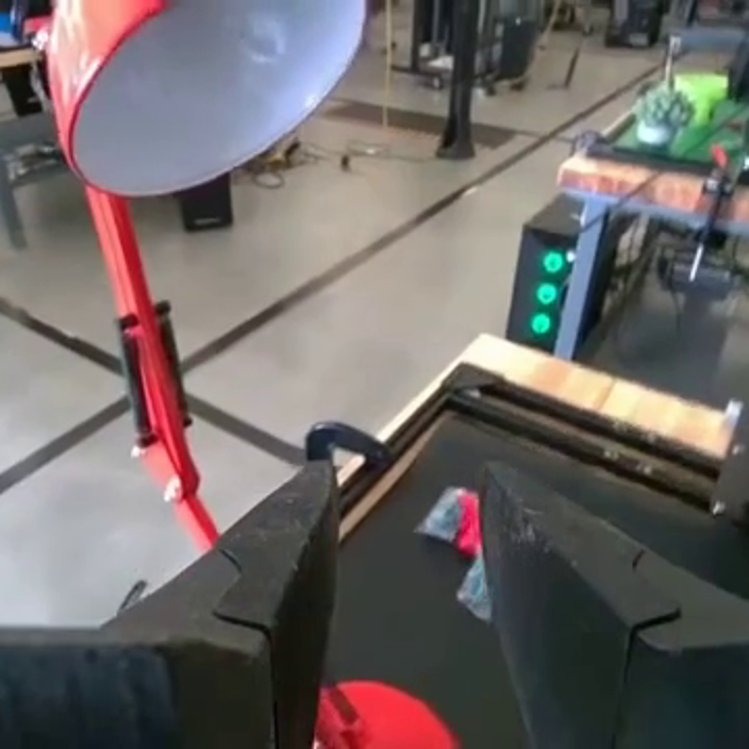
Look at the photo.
- the red lamp at (x=190, y=80) camera range (mm): 253
- the red lamp at (x=190, y=80) left/right from fingers (mm): left: 72
- Wrist image vertical direction from the tool axis for the red lamp at (x=190, y=80): up
